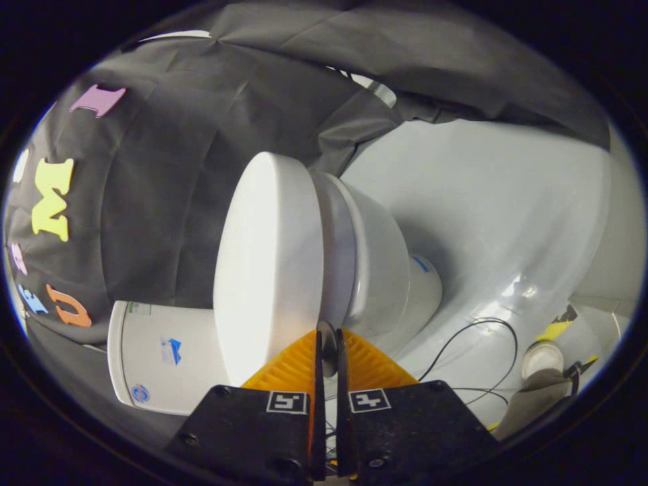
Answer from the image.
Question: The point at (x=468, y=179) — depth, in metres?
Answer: 0.449 m

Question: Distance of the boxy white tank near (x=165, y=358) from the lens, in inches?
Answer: 12.0 in

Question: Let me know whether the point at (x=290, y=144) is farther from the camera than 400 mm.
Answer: yes

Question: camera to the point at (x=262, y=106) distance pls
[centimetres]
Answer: 65.3 cm

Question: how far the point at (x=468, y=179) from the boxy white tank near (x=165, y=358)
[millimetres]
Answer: 875 mm

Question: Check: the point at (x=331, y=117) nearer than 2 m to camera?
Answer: yes

